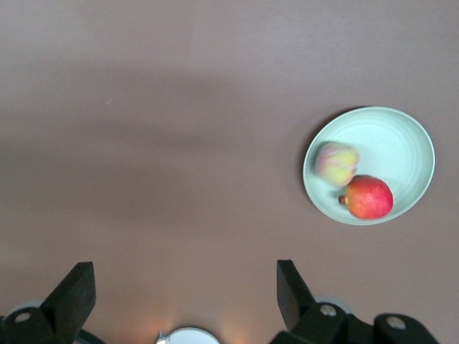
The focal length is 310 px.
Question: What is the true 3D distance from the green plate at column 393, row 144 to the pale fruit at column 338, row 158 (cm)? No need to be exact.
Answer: 13 centimetres or so.

